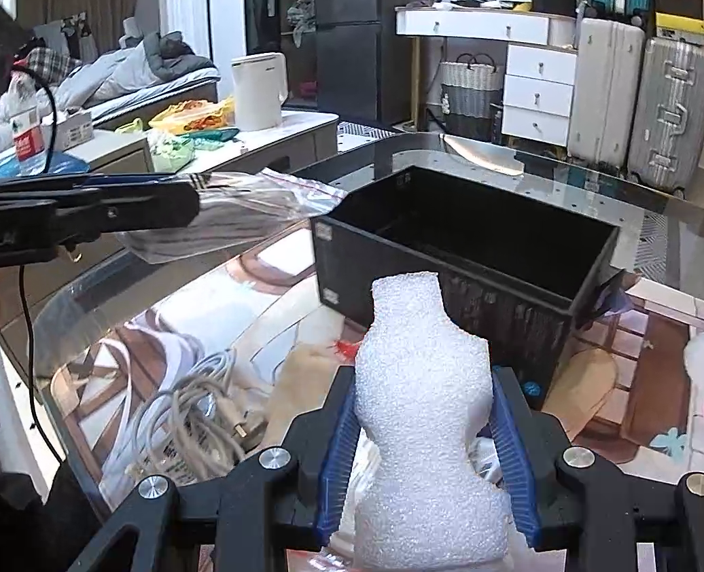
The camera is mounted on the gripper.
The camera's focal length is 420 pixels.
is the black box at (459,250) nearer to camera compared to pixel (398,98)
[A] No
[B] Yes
[B] Yes
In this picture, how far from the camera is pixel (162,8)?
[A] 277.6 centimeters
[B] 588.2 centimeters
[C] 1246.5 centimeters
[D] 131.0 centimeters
[A] 277.6 centimeters
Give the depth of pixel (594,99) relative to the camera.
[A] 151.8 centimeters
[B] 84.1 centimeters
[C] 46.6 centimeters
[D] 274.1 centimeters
[A] 151.8 centimeters
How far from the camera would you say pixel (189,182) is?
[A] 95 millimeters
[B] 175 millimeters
[B] 175 millimeters
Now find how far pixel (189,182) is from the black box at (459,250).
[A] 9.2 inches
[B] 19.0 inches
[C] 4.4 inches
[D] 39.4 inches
[A] 9.2 inches
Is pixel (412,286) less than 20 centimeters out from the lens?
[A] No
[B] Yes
[B] Yes
